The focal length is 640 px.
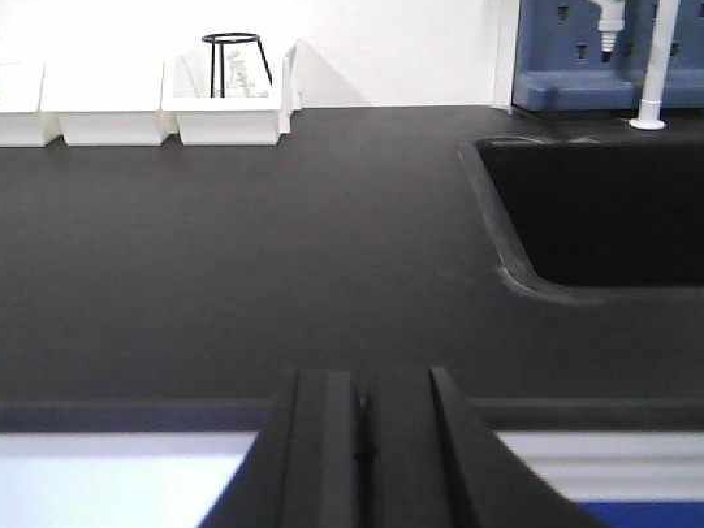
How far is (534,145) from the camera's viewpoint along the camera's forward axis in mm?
855

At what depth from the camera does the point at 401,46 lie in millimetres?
1012

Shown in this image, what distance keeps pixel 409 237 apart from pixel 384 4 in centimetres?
54.1

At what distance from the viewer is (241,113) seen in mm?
841

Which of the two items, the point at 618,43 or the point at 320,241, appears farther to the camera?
the point at 618,43

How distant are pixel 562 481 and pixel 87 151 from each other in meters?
0.71

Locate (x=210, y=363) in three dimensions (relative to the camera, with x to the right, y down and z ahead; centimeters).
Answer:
(-9.4, 6.6, 43.0)

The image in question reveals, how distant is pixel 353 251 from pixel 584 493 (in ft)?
0.86

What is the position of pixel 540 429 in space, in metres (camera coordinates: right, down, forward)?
(0.115, 0.102, 0.398)

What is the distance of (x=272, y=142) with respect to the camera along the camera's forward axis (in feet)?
2.85

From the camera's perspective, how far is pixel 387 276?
0.53m

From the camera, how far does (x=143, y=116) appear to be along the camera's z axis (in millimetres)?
852

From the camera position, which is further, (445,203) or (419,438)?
(445,203)

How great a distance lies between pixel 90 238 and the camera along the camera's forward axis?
2.000 ft

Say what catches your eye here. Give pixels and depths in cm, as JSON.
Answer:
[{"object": "white faucet", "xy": [659, 44], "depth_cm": 83.9}, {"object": "black sink", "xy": [633, 213], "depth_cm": 88.8}]

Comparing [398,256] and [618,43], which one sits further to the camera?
[618,43]

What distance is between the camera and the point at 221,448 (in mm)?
419

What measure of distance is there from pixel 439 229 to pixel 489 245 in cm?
5.4
